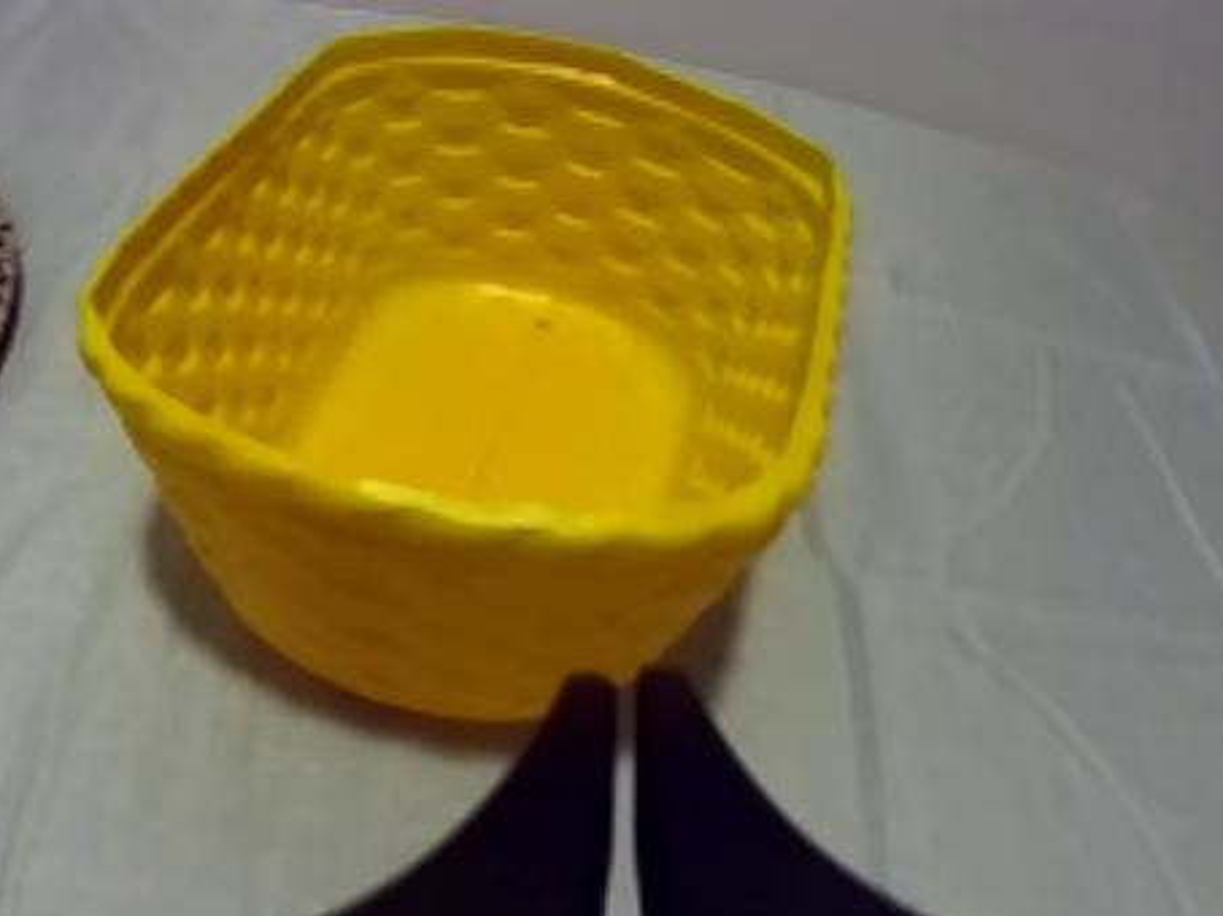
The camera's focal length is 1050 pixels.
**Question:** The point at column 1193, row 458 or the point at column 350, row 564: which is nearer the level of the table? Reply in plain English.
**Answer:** It's the point at column 1193, row 458.

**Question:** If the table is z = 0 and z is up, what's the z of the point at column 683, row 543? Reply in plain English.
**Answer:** It's 4.0 in up.

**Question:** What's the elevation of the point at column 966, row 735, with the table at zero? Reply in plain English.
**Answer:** It's 0.0 in up.

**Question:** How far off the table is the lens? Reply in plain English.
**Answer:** The camera is at 10.2 in.

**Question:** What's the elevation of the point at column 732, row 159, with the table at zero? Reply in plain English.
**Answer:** It's 3.4 in up.

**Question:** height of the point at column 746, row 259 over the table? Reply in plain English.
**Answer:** Its height is 2.2 in.

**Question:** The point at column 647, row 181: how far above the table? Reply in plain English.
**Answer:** Its height is 2.5 in.

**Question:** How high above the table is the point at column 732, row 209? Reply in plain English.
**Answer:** It's 2.7 in up.

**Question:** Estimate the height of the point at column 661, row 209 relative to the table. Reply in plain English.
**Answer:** It's 2.2 in up.

